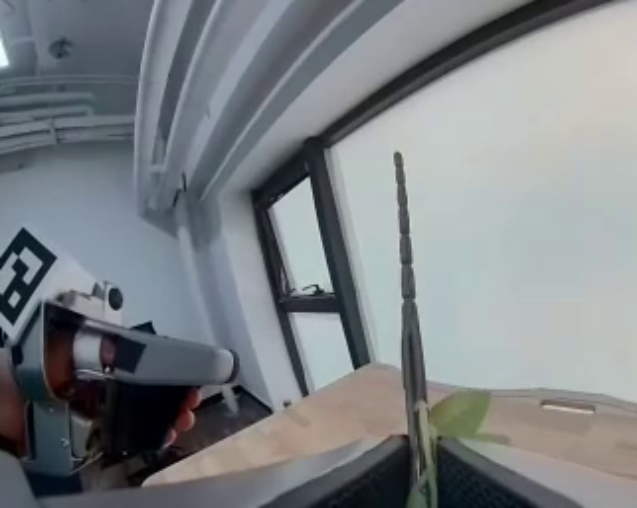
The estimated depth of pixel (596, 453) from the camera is 0.9 feet.
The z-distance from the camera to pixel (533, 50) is 2.2 feet.
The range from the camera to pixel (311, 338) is 7.0 feet.
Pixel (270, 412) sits 7.9 feet from the camera.
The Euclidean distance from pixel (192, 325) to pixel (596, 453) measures 10.1 feet.
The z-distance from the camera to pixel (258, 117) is 5.1 feet.
